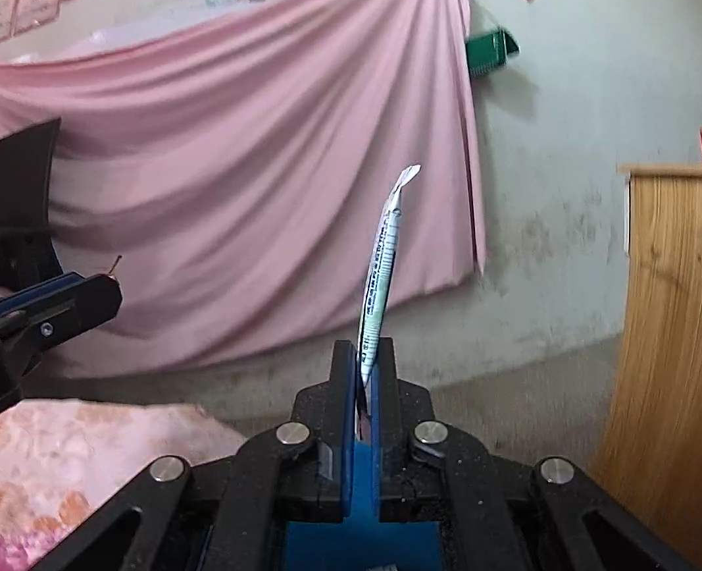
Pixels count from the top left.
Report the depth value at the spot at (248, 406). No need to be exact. 123 centimeters
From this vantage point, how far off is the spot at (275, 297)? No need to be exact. 109 centimeters
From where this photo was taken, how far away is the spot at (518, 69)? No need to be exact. 116 centimeters
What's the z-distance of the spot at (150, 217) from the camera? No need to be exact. 99 centimeters
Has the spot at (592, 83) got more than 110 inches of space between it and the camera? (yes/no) No
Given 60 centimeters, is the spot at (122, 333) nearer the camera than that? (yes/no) No
